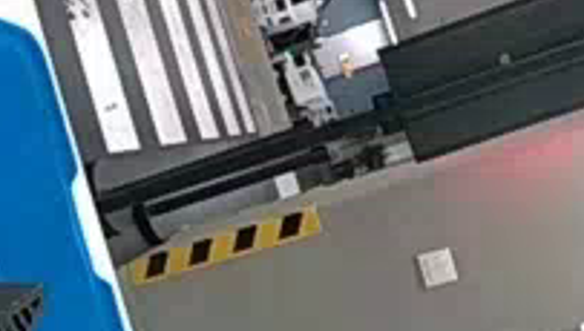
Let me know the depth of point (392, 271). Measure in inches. Estimated at 96.7 inches.
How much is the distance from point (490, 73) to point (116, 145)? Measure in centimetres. Just about 173.6 centimetres.
